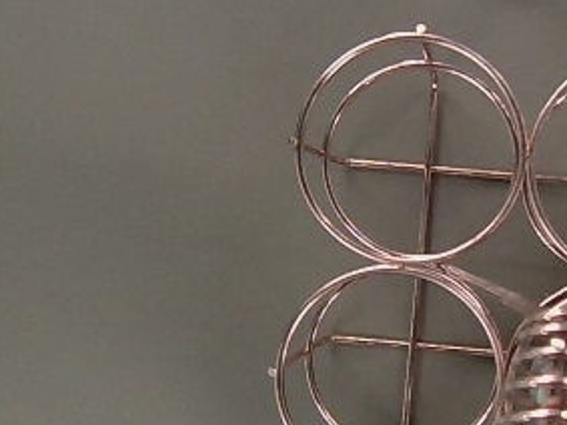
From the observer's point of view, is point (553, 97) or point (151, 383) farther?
point (151, 383)

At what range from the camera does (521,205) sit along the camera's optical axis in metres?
0.445

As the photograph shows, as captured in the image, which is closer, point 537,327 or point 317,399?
point 537,327

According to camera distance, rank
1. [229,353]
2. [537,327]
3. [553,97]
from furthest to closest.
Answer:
[229,353] > [553,97] > [537,327]

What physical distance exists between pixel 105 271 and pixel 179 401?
7.5 cm

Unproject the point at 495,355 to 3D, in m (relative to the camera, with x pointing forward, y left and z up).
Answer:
(0.423, -0.098, -0.067)

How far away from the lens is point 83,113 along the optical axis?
1.612 ft

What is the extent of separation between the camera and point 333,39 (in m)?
0.467

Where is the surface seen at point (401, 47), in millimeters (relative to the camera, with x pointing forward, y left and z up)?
(460, -58, 82)

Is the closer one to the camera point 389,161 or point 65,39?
point 389,161

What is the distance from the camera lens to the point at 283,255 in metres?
0.469

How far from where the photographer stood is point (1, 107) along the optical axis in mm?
500

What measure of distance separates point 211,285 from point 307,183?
0.070m

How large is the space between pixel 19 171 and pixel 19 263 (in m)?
0.047

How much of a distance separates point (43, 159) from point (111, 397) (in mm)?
125

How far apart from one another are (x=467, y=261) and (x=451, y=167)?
0.047 meters

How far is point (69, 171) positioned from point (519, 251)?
0.754 feet

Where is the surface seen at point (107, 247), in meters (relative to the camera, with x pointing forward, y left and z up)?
(0.487, 0.087, -0.018)

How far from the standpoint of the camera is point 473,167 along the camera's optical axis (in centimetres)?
45.1

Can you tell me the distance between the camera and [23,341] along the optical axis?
1.624 ft

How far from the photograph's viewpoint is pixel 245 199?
1.554ft

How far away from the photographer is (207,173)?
18.81 inches

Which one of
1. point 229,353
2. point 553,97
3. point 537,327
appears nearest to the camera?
point 537,327
